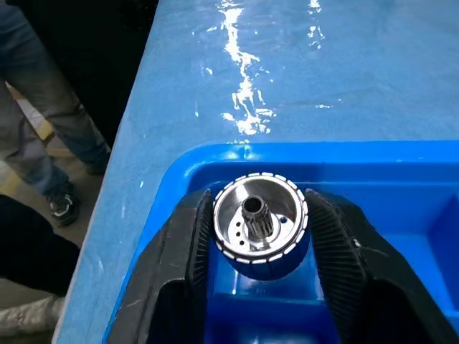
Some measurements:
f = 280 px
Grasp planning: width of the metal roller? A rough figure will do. about 1 inch
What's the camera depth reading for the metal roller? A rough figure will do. about 3 inches
